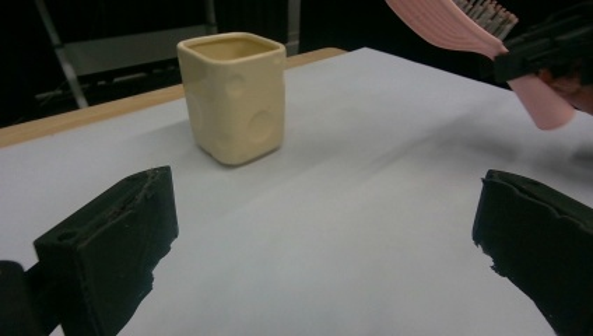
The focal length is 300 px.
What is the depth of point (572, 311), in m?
0.064
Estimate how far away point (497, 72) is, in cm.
25.5
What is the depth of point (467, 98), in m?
0.480
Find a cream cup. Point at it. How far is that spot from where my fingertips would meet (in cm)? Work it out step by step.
Where the fingertips would meet: pixel (322, 188), depth ≈ 11.4 cm
Cream cup: pixel (232, 95), depth ≈ 26.1 cm
Forward = object depth - fingertip depth = 26.1 - 11.4 = 14.7 cm
Right of the fingertips ≈ -6.4 cm
Down from the fingertips ≈ -7.0 cm
Straight-line distance = √(forward² + right² + down²) = √(14.7² + (-6.4)² + (-7.0)²) = 17.5 cm
